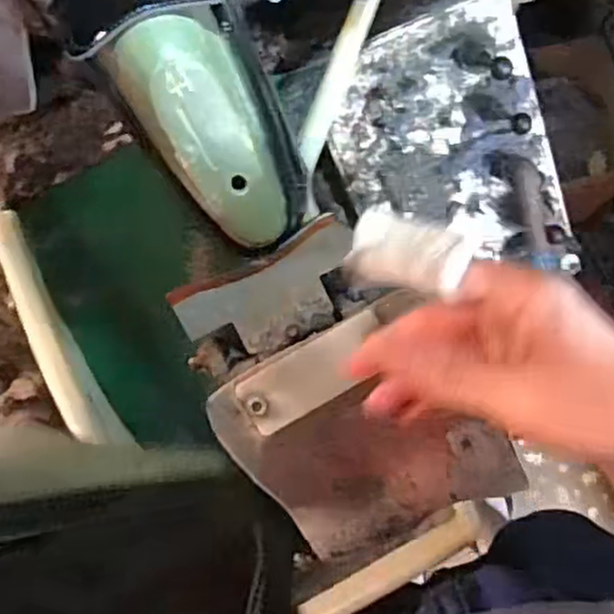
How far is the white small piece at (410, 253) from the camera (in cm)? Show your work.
Endpoints: (352, 237), (472, 265)
Real size ≈ 5.6 cm
Size in the image = √((472 - 352)² + (265 - 237)²) = 123 px
Focal length ≈ 720 px
Distance = focal length × real size / size in the image = 720 × 5.6 / 123 = 32.8 cm
